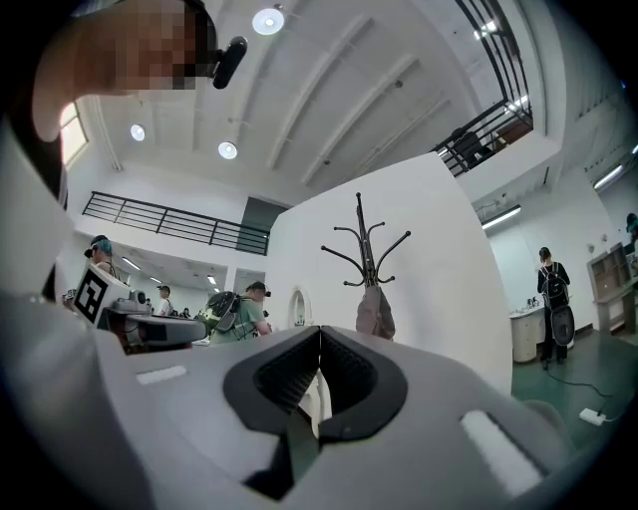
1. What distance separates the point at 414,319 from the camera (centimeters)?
61.6 cm
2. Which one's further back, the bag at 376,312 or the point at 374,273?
the point at 374,273
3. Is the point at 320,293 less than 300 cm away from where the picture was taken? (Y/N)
Y
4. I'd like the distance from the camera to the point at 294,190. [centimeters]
569.4 cm
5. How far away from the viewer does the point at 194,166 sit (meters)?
3.884 m
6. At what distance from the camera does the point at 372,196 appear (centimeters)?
104.8 cm
